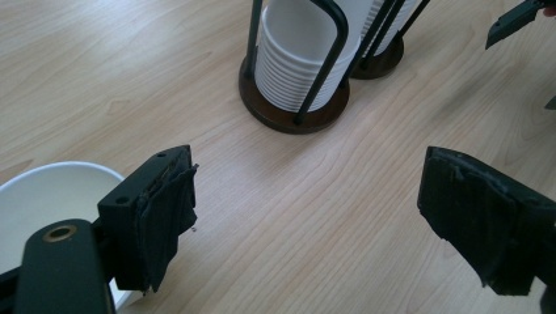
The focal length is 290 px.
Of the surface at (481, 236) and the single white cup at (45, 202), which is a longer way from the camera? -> The single white cup at (45, 202).
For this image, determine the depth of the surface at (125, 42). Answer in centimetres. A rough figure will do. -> It's roughly 27 centimetres from the lens.
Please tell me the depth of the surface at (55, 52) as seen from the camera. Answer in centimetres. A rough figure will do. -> About 26 centimetres from the camera.
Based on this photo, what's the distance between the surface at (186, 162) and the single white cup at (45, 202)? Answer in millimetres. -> approx 102 millimetres
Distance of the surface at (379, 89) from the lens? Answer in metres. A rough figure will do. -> 0.30 metres or so.
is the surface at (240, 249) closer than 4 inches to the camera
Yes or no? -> no
